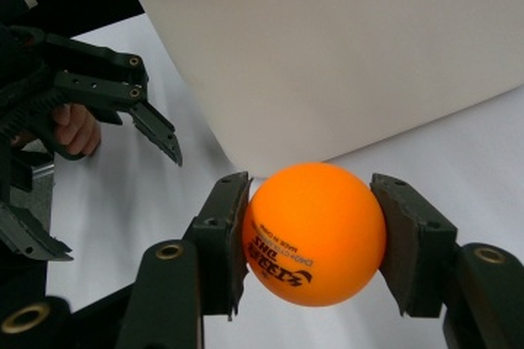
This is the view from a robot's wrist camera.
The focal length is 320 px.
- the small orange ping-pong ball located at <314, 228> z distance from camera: 7 cm
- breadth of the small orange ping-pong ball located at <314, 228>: 3 cm
